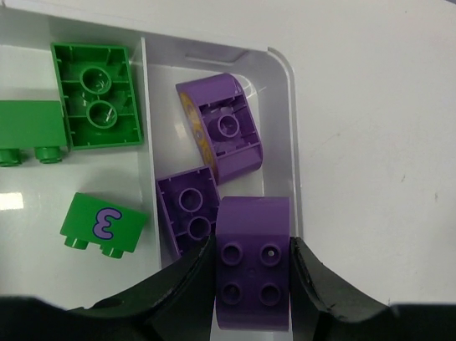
<question>If a scanner bar swept this photo starting at its right side, which would it pass over later, the purple brick at (x=253, y=225) or the green brick at (x=112, y=226)?</question>
<answer>the green brick</answer>
<question>Suppose the picture is mirrored left-to-right. Is the purple brick at (x=253, y=225) then to the right or left of the green brick at (x=112, y=226)?</question>
<answer>left</answer>
